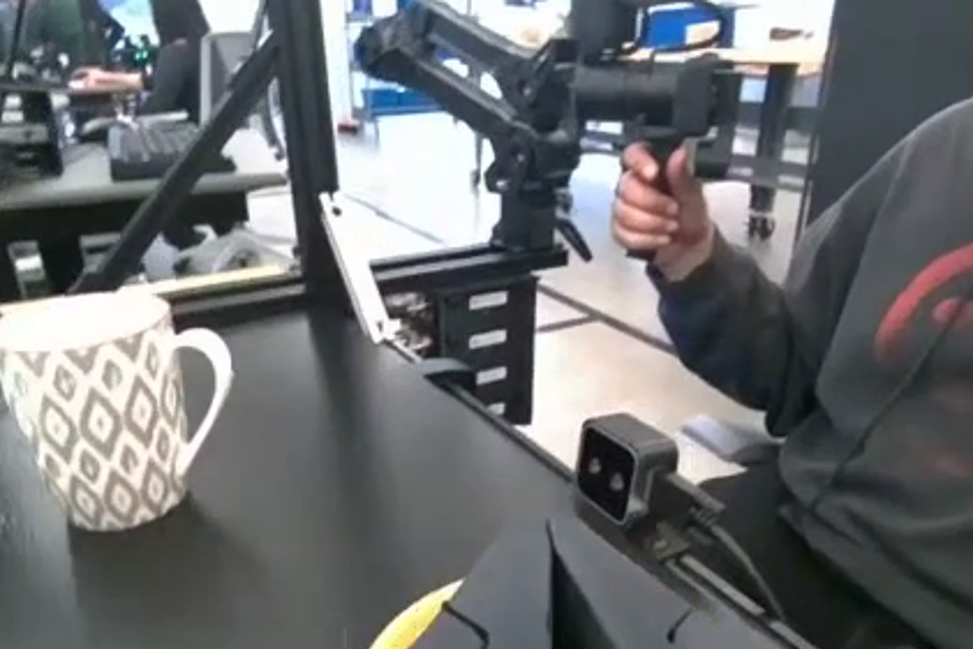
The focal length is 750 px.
Input: Tell me the width of the cup in the real world.
Output: 0.103 m
Input: So how far is the grey sweatshirt @ [971, 356] from the cup @ [84, 349]?
Output: 0.617 m
Input: Of the cup and the grey sweatshirt, which lies nearer to the camera?
Output: The cup
